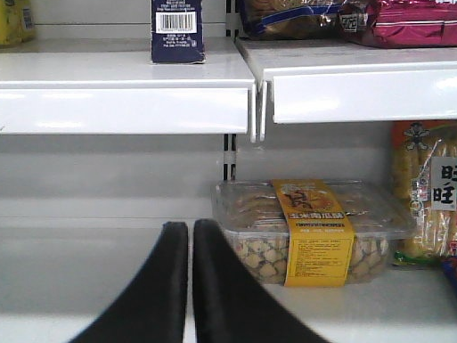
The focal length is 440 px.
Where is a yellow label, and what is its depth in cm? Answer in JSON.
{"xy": [313, 229], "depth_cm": 50.8}
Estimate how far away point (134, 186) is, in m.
0.679
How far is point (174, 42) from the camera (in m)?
0.342
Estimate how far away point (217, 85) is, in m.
0.279
